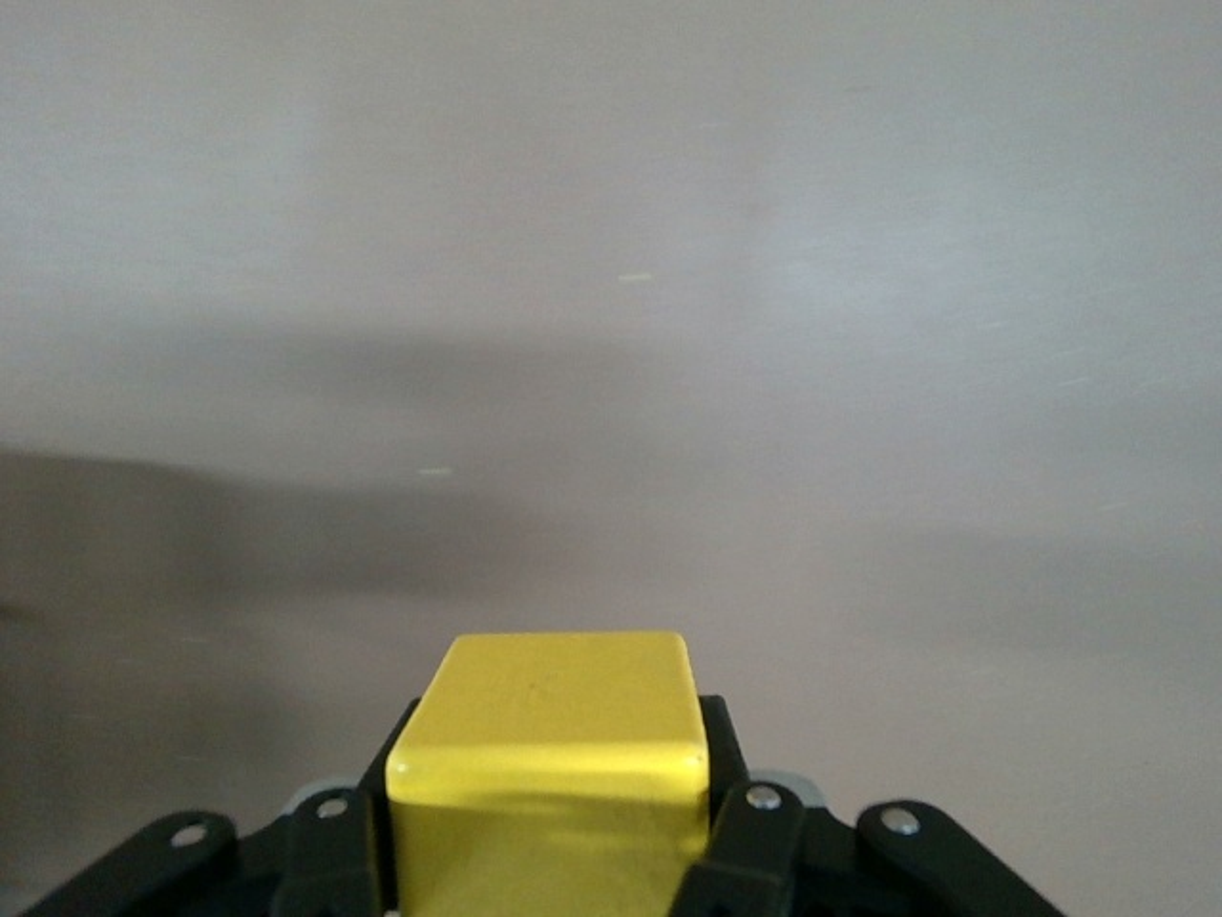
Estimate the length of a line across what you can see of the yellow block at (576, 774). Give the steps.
True span ~ 5.2 cm
Endpoints: (386, 774), (707, 774)
Span in pixels = 707 - 386 = 321 px
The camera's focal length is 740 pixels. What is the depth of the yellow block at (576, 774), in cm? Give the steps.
Depth = focal length * true span / span in pixels = 740 * 5.2 / 321 = 12.0 cm
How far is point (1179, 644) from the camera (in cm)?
37.3
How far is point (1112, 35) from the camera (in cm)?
32.0
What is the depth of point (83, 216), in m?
0.352
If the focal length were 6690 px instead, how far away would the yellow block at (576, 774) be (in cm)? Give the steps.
Depth = focal length * true span / span in pixels = 6690 * 5.2 / 321 = 108.4 cm
